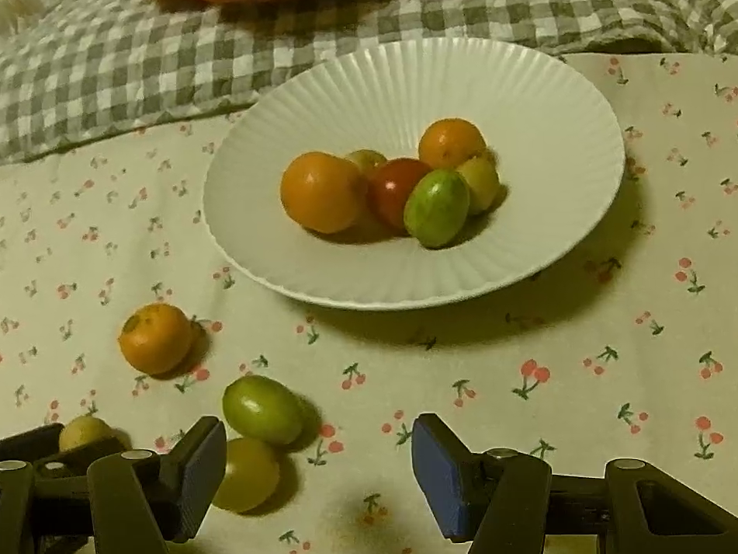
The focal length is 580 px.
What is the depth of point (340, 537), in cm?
20.2
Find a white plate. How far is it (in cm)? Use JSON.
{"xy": [549, 125], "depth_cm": 28.1}
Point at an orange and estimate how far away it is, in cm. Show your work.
Position in the image: (320, 188)
Edge pixels: (280, 180), (363, 205)
Apparent span = sqrt((363 - 280)**2 + (205 - 180)**2) = 87 px
True span ~ 4.0 cm
Distance from the camera = focal length * true span / apparent span = 580 * 4.0 / 87 = 26.7 cm
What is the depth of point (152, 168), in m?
0.394
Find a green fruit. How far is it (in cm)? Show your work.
Position in the image: (437, 206)
Edge pixels: (415, 238), (461, 178)
Apparent span = sqrt((461 - 415)**2 + (238 - 178)**2) = 76 px
True span ~ 3.3 cm
Distance from the camera = focal length * true span / apparent span = 580 * 3.3 / 76 = 25.2 cm
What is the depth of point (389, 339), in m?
0.253
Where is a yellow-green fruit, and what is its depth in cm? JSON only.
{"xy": [480, 174], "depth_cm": 26.1}
